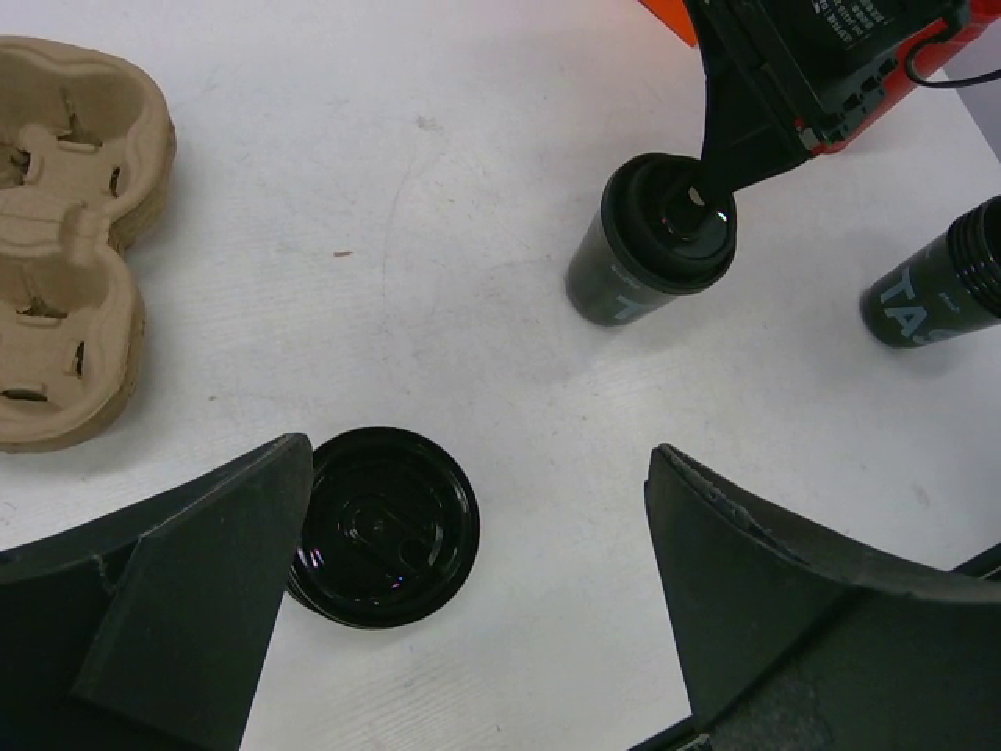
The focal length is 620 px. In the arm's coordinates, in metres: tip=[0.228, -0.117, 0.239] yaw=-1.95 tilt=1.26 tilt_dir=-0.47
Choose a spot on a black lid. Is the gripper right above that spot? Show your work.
Black lid: pixel (391, 531)
Going straight down, the gripper lands at: (393, 530)
Offset right in the picture ≈ -0.001 m
Offset up in the picture ≈ 0.000 m
Picture right, in the arm's axes = (cos(yaw), sin(yaw)) = (cos(-1.95), sin(-1.95)) = (-0.370, -0.929)
Picture up, in the arm's axes = (-sin(yaw), cos(yaw)) = (0.929, -0.370)
Move = offset right × picture right + offset up × picture up = -0.001 × (-0.370, -0.929) + 0.000 × (0.929, -0.370) = (0.000, 0.001) m
Target = tip + move = (0.228, -0.117) + (0.000, 0.001) = (0.228, -0.116) m
Length of the move = √(0.000² + 0.001²) = 0.001 m
Lined up (within 0.02 m)? 0.001 < 0.02, so yes
